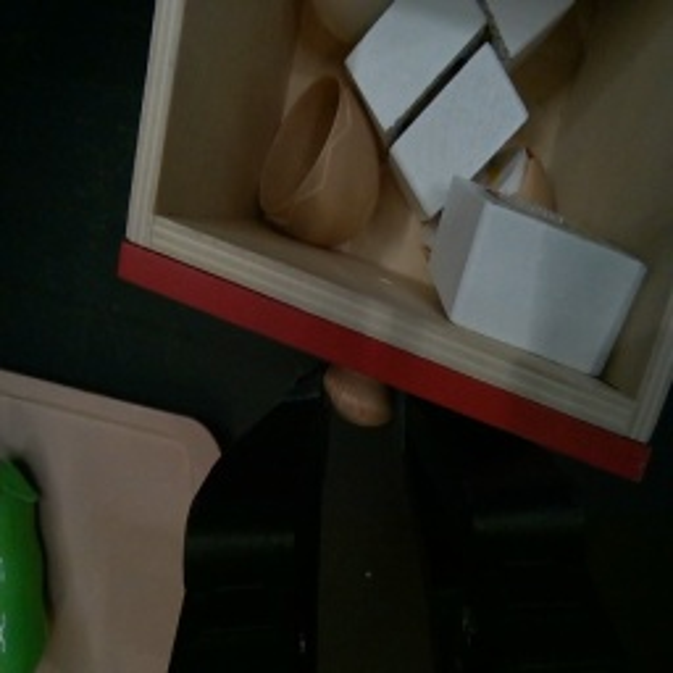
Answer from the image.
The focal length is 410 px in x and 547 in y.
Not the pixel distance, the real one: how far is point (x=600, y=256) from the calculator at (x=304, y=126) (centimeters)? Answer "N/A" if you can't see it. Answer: N/A
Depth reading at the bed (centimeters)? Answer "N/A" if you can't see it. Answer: N/A
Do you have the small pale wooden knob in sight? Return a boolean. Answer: True
